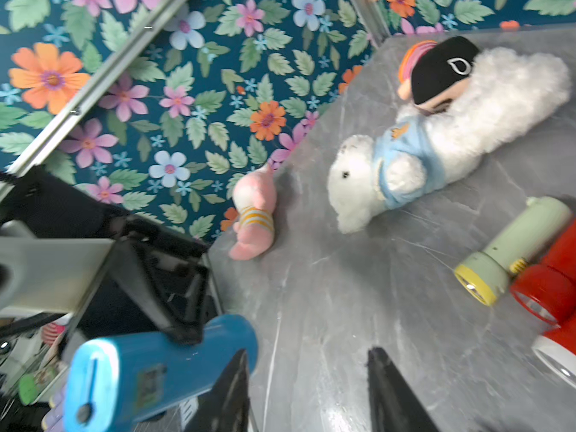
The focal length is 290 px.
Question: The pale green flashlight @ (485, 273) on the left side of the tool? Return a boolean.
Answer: False

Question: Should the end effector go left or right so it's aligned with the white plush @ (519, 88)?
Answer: Right.

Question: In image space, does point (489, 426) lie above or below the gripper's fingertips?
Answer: Below.

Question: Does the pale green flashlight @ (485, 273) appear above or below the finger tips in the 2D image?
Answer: Above.

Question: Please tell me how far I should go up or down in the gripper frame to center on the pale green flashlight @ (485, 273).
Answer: 10.2 cm down.

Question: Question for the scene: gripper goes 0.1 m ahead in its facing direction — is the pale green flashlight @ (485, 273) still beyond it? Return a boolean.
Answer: True

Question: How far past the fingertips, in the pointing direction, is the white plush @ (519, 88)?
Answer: 23.8 cm.

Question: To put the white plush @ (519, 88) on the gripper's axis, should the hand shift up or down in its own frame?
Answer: Up.

